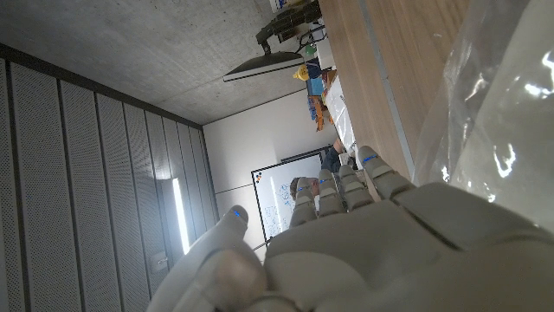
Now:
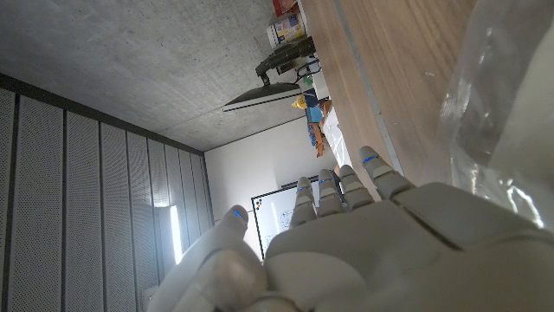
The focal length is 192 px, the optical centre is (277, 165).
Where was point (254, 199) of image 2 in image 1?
[254, 173]
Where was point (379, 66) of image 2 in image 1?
[390, 29]
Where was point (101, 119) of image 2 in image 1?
[96, 89]
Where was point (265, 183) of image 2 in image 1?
[264, 157]
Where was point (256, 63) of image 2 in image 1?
[256, 30]
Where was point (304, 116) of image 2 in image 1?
[305, 88]
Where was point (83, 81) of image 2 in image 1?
[74, 48]
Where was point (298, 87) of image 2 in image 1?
[300, 56]
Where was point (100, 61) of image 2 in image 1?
[91, 25]
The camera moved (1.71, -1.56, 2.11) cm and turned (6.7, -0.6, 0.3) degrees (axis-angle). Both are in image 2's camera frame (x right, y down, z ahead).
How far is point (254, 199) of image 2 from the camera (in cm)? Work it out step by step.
Same point in image 1: (254, 173)
Lens distortion: small
Corrected for the turn = (254, 173) rotated by (-6.7, 0.6, -0.3) degrees = (256, 196)
Disparity in y = 196 − 199 = -3 px, too small to triangulate
Depth ≈ 209.2 cm
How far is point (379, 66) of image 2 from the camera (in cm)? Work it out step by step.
Same point in image 1: (390, 29)
Lens distortion: small, but non-square pixels can throw off triangulation
Depth ≈ 19.2 cm
